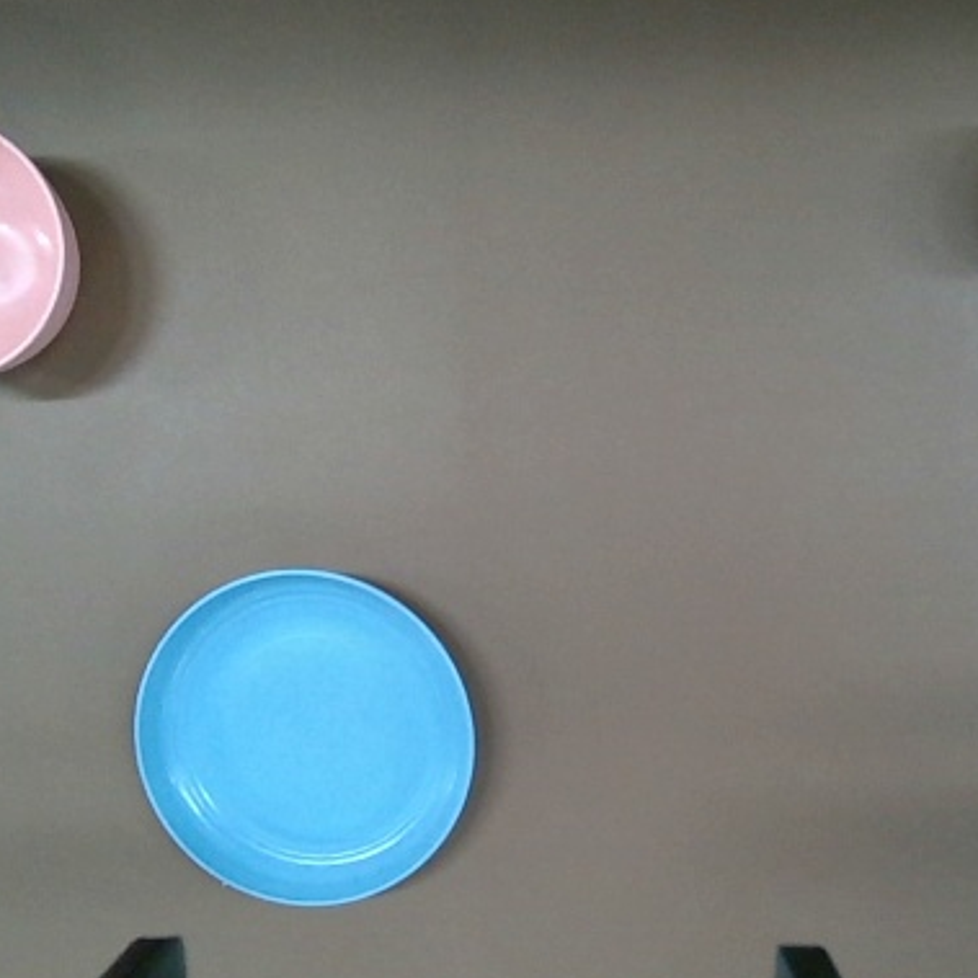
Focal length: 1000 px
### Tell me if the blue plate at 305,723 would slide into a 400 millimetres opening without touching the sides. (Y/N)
Y.

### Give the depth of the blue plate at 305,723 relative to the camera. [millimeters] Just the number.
592

